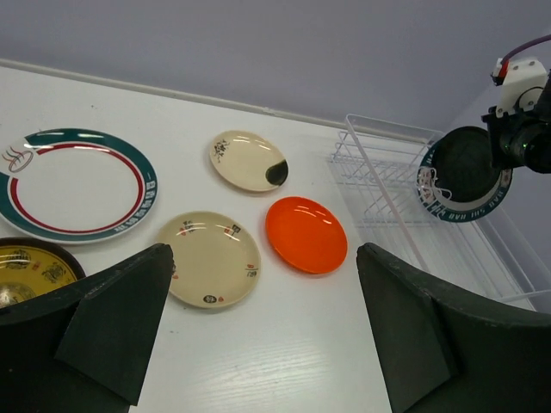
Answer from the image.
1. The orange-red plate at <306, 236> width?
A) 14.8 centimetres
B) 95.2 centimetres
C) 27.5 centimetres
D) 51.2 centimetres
A
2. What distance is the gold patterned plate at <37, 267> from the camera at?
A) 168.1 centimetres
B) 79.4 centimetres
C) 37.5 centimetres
C
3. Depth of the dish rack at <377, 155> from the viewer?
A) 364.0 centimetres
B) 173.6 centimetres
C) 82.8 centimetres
C
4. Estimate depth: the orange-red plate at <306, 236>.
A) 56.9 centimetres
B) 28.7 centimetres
A
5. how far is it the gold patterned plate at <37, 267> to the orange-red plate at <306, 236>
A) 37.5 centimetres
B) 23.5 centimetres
A
